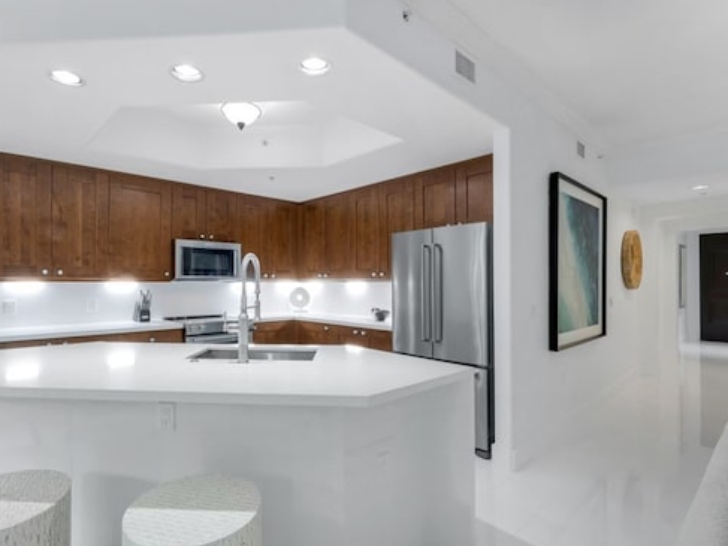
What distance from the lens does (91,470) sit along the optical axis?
1757 mm

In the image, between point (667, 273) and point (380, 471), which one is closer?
point (380, 471)

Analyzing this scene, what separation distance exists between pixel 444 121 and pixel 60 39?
7.09 ft

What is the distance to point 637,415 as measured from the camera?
14.4 ft

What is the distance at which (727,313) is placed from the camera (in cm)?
941

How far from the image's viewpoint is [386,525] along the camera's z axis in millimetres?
1959

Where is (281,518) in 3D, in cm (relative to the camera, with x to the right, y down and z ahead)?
(-35, 102, 178)

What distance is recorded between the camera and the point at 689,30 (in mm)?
2677

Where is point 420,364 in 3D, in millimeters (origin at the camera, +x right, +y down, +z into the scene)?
(260, 434, 2105)

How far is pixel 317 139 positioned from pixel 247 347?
2.47 metres

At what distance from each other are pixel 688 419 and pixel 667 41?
130 inches

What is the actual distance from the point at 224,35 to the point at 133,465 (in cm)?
187

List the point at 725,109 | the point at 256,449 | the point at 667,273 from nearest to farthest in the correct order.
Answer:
the point at 256,449 → the point at 725,109 → the point at 667,273

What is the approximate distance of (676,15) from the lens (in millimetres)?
2525

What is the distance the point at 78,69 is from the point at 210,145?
2.02 metres

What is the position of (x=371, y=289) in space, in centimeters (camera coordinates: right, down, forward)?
(7, 21, 534)

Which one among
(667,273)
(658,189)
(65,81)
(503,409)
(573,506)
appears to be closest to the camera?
(65,81)

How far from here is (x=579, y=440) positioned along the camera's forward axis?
3670 mm

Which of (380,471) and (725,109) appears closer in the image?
(380,471)

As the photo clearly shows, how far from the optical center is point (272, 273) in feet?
17.5

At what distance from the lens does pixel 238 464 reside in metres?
1.77

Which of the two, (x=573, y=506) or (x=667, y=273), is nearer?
(x=573, y=506)

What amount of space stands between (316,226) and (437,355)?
8.33ft
